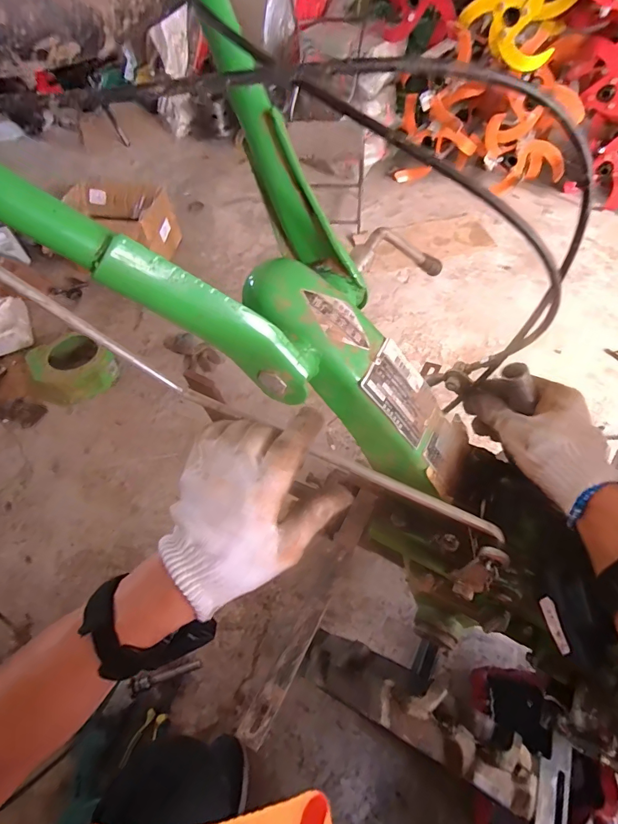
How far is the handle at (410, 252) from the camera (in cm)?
43.7
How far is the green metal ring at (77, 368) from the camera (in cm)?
110.8
